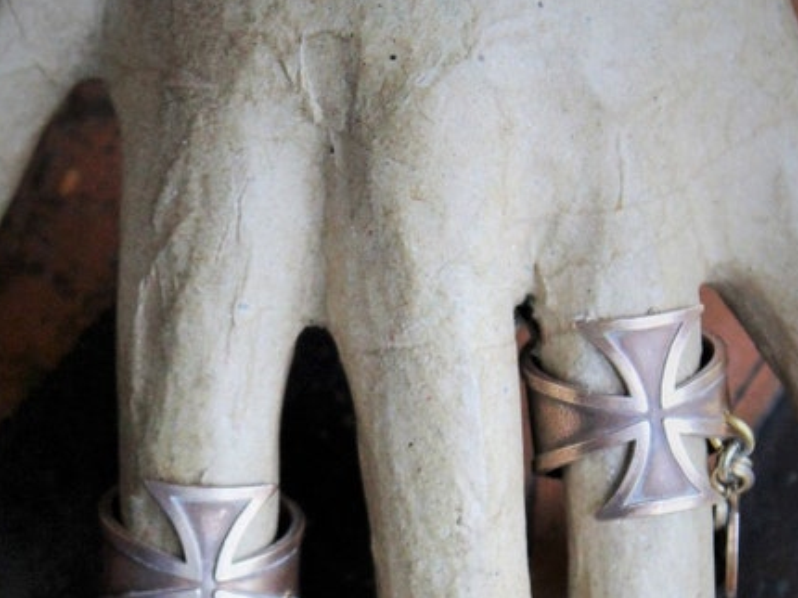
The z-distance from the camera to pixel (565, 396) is 305 millimetres.
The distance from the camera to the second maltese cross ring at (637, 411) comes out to 302 millimetres.
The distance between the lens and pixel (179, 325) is 301 millimetres.
